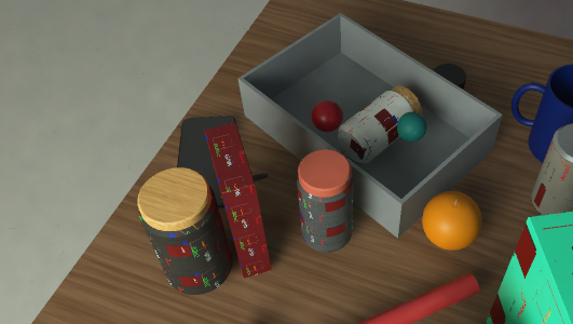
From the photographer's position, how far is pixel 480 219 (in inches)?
28.85

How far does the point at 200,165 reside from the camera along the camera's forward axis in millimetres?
869

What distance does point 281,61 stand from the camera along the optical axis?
909 mm

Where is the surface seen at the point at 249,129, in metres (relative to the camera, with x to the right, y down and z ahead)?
(-0.052, -0.048, 0.915)

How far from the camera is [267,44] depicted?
40.46 inches

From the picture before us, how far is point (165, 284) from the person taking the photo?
76.9 cm

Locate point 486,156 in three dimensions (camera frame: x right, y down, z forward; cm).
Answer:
(27.7, -0.8, 84.9)

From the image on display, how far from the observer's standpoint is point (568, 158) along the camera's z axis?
0.690 m

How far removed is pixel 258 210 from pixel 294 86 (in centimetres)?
33.7

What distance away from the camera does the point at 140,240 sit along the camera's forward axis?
2.662 feet

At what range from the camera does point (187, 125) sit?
91.7cm

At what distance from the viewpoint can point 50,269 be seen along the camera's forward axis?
1688mm

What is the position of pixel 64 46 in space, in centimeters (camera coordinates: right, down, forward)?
(-75.4, -39.3, 223.9)
